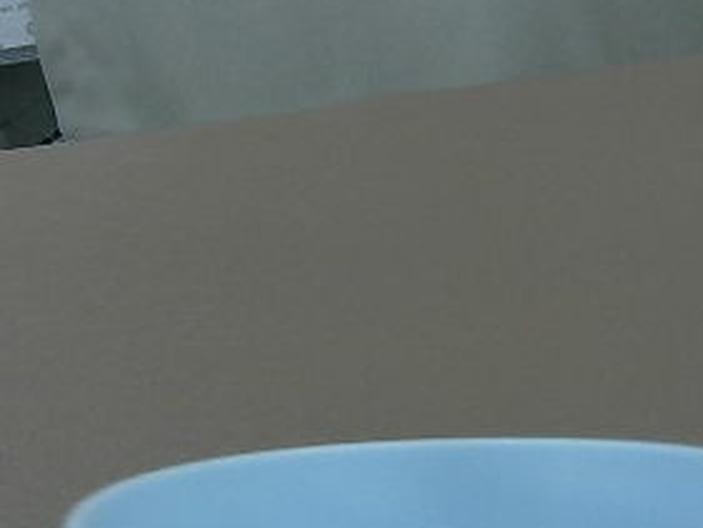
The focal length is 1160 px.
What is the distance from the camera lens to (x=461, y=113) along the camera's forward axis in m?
0.464

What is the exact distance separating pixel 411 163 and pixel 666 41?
0.680 meters

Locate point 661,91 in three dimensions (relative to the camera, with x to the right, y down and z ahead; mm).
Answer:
(119, -66, 445)

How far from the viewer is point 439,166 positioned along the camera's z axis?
417 mm

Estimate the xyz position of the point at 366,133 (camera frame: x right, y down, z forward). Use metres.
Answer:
(0.006, -0.052, 0.464)

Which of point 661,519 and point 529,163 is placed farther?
point 529,163

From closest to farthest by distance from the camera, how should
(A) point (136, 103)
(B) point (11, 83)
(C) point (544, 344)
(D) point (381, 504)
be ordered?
(D) point (381, 504), (C) point (544, 344), (A) point (136, 103), (B) point (11, 83)

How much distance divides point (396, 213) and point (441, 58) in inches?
27.28

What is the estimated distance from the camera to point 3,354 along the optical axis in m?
0.350

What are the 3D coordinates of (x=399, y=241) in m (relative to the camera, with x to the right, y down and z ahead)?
(0.015, -0.007, 0.368)

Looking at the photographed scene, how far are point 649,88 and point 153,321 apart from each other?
0.216 m

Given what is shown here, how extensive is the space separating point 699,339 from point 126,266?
0.630 feet

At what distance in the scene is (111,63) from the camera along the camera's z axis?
3.609 feet

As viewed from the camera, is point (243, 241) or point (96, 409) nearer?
point (96, 409)

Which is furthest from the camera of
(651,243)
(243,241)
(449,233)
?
(243,241)

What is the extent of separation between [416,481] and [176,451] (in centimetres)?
8.7

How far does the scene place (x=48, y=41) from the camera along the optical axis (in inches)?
43.30

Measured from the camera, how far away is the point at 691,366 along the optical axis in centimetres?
27.7

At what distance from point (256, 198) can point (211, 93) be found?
0.694 metres

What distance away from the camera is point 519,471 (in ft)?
0.731

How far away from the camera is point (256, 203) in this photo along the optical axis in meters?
0.418

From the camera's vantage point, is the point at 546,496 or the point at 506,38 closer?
the point at 546,496

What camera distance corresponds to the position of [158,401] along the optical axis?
0.308 meters
